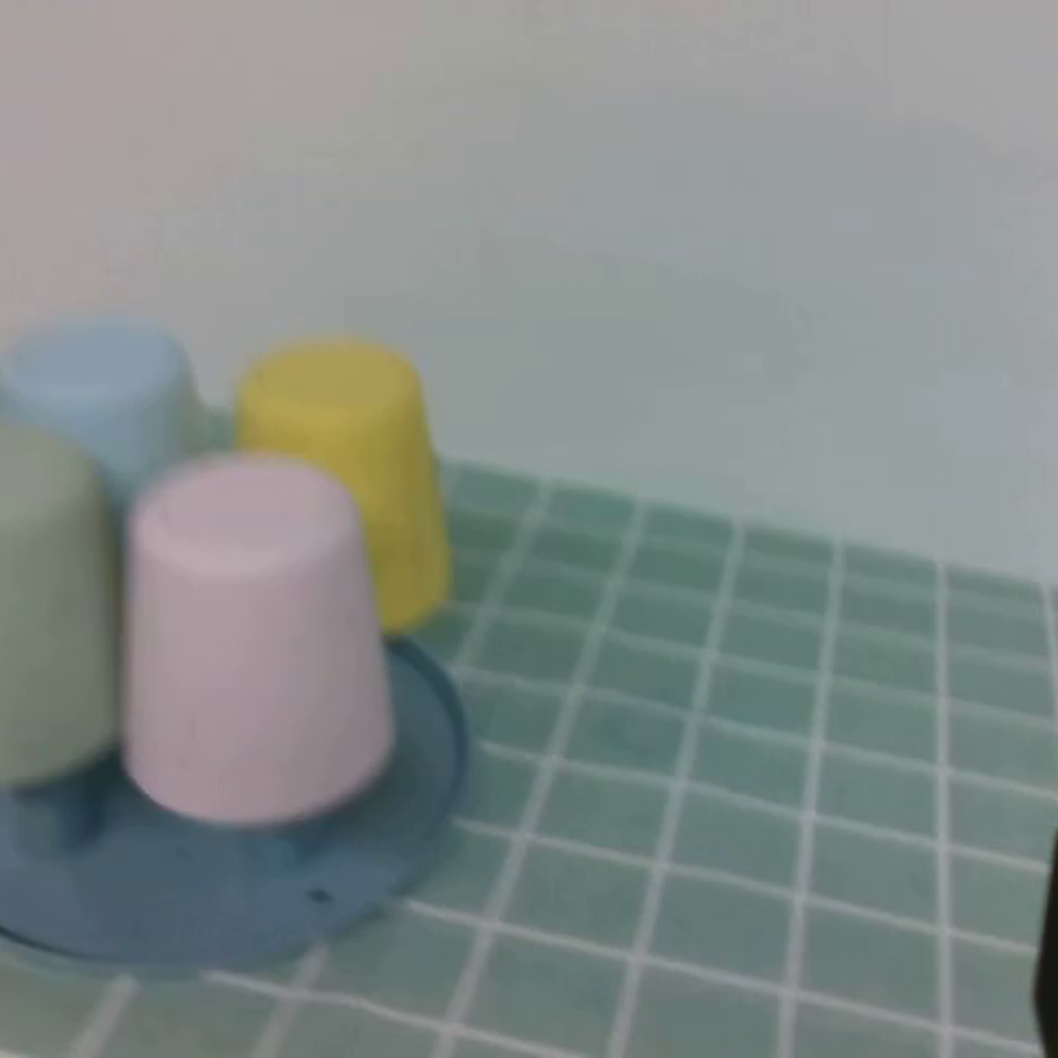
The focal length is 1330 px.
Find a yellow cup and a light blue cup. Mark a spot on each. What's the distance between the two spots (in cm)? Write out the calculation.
Yellow cup: at (329, 402), depth ≈ 39.7 cm
Light blue cup: at (109, 384), depth ≈ 39.2 cm
Difference across the image ≈ 6.3 cm
Depth difference = 39.7 - 39.2 = 0.5 cm
Straight-line distance = √(difference across the image² + depth difference²) = √(6.3² + 0.5²) = 6.3 cm
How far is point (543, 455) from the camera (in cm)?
61.3
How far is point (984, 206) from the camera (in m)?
0.50
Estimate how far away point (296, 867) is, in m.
0.42
